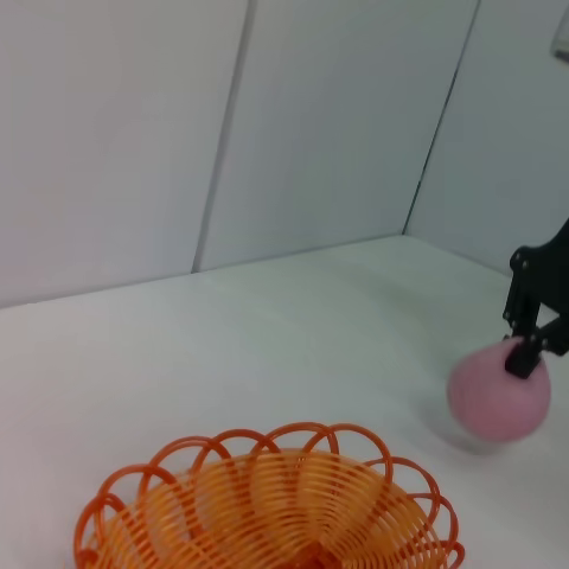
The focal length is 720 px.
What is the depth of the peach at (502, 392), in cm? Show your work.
Real size: about 6.7 cm
Edge pixels: (450, 412), (549, 376)
Size in pixels = sqrt((549 - 450)^2 + (412 - 376)^2) = 105 px
Depth = focal length * real size / size in pixels = 720 * 6.7 / 105 = 45.9 cm
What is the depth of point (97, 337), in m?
0.478
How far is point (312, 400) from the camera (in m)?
0.481
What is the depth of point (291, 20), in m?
0.585
